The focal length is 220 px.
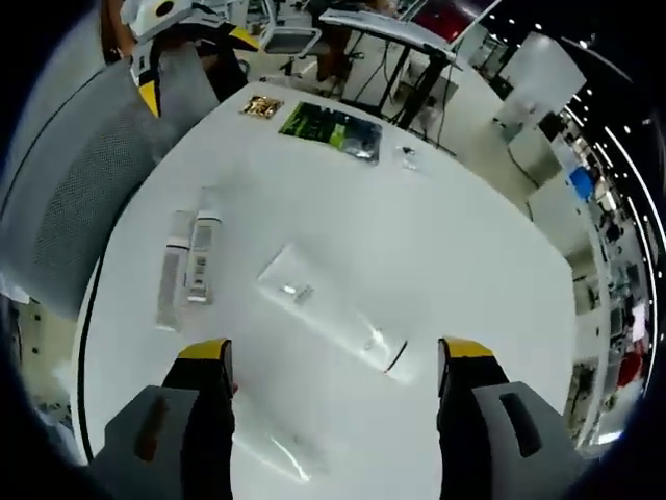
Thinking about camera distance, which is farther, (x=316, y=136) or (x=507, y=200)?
(x=507, y=200)

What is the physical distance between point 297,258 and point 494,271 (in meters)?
0.328

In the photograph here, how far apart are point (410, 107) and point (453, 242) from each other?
0.507 m

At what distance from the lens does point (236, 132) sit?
27.8 centimetres

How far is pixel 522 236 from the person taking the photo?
1.252 ft

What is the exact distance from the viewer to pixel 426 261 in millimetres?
273

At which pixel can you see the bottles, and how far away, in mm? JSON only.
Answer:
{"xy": [200, 263], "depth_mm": 173}

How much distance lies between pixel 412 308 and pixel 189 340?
0.819ft

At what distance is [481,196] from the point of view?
1.223 ft

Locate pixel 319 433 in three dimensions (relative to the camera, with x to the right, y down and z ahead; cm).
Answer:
(-1.6, 19.5, 16.6)

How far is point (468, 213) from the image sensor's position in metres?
0.338

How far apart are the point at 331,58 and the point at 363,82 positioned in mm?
323

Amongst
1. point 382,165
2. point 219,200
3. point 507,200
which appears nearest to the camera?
point 219,200

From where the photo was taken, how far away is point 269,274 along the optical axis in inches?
8.58

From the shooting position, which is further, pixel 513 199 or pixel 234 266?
pixel 513 199

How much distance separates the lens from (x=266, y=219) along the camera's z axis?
240mm

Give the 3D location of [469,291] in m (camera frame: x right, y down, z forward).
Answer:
(0.199, 0.067, 0.277)

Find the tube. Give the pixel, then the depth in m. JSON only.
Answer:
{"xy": [333, 313], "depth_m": 0.220}

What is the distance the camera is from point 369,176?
30.3 cm
